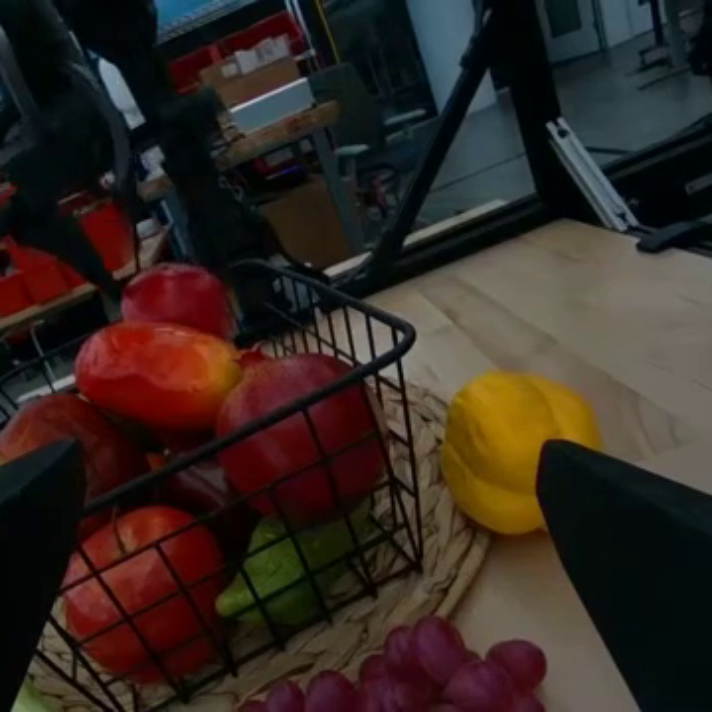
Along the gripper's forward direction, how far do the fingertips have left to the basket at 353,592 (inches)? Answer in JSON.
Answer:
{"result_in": 6.6}
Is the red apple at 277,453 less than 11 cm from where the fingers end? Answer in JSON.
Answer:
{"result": false}
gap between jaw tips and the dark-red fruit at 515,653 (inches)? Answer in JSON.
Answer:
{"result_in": 6.9}
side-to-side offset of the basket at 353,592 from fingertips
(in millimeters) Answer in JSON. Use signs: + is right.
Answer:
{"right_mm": 32}
